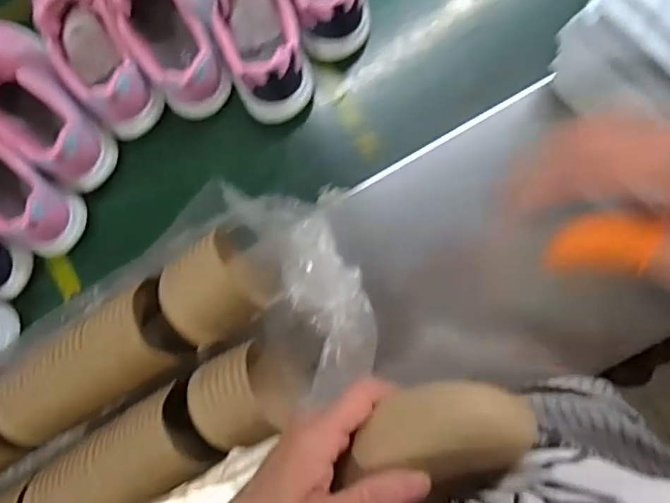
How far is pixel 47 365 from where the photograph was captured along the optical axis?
0.415 meters

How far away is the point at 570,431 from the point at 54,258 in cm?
52.5

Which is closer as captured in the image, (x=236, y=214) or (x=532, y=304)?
(x=236, y=214)

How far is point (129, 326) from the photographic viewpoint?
0.413m

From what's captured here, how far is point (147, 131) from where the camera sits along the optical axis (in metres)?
0.581

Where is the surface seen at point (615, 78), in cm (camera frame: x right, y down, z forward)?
(22.6, -14.0, 46.9)

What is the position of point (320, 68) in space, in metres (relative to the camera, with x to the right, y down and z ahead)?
(-0.018, -0.197, 0.587)

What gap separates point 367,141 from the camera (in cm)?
59.1

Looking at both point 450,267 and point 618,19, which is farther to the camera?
point 450,267

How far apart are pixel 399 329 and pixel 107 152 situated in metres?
0.364

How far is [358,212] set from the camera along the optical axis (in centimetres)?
55.9

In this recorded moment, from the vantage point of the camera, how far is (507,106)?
54.4cm

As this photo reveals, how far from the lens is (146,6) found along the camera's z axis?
1.793ft

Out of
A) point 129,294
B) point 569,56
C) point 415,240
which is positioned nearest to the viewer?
point 129,294

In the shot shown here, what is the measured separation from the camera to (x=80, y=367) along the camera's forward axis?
41.4cm

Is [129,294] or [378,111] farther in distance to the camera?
[378,111]

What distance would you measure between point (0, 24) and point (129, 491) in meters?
0.493

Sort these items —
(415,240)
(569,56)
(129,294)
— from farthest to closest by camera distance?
1. (415,240)
2. (569,56)
3. (129,294)

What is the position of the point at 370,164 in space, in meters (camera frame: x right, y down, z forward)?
(0.036, -0.093, 0.590)

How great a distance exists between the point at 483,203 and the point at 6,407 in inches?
18.44

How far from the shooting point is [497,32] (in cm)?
58.0

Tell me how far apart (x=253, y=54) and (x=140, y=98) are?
12.8cm

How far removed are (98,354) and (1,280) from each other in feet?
0.709
